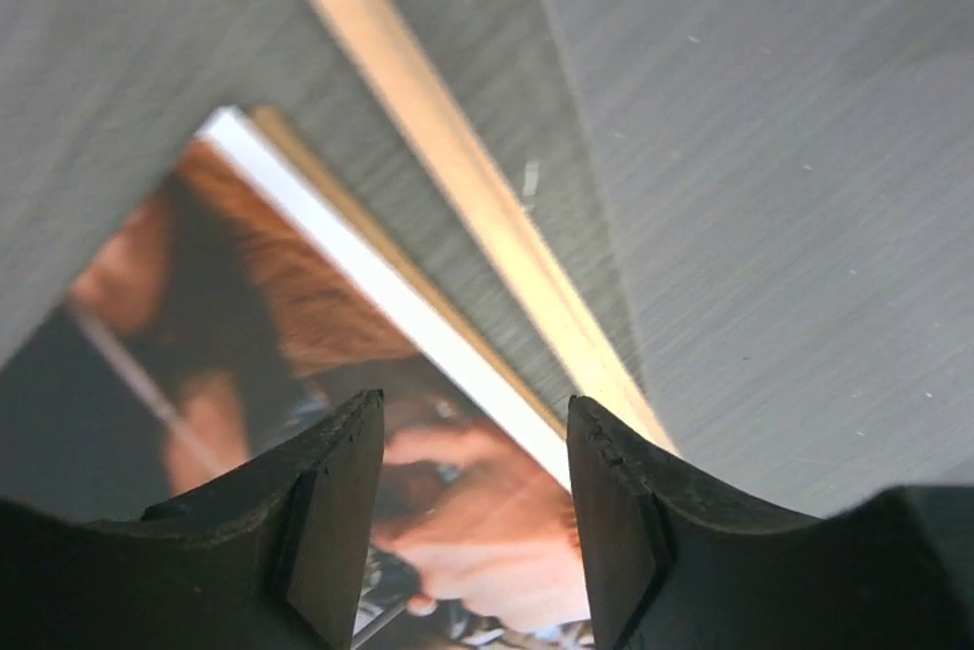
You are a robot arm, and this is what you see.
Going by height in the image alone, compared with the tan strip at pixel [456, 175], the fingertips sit lower.
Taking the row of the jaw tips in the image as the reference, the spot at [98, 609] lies below it.
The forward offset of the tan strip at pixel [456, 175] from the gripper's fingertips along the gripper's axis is 12.0 cm.
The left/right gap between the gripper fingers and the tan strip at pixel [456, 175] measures 0.8 cm to the left.
